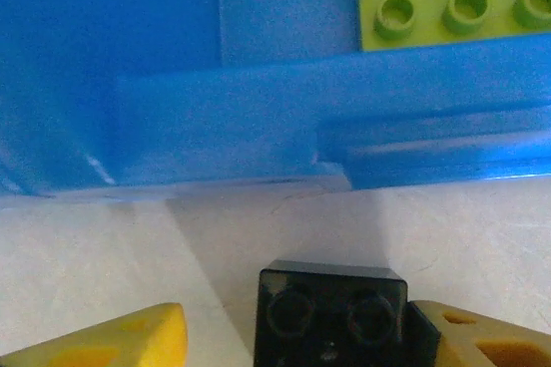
> Point to the black brick. Not visible? Then just say 'absent'.
<331, 335>
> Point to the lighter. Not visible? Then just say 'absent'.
absent
